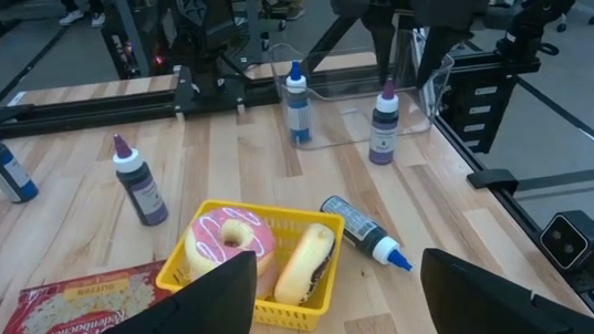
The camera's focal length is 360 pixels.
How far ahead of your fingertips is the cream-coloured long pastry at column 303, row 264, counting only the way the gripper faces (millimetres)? Still 167 millimetres.
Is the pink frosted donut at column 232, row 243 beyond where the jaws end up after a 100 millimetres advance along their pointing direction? Yes.
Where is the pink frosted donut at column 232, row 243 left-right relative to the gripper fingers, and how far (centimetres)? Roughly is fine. It comes to 9 centimetres left.
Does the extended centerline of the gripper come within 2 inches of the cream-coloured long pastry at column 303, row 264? No.
